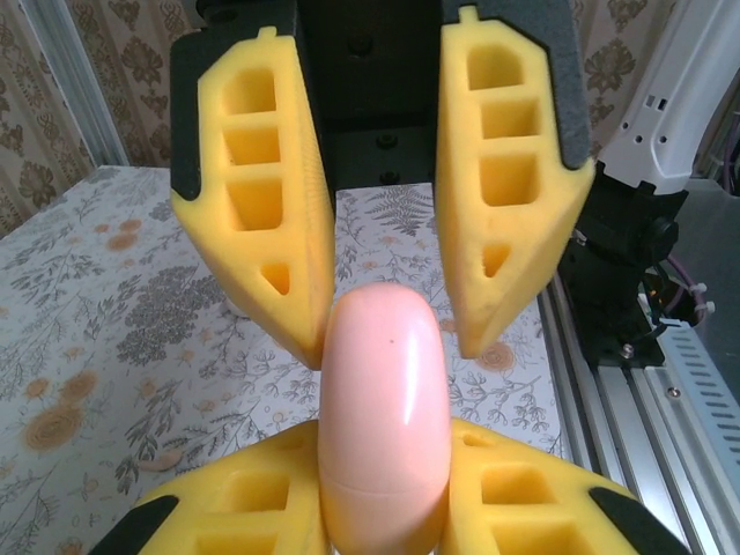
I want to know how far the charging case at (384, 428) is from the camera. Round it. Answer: 6 cm
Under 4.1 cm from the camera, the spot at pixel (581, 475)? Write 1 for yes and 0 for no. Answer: 0
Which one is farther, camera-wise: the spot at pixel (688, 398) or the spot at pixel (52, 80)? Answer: the spot at pixel (52, 80)
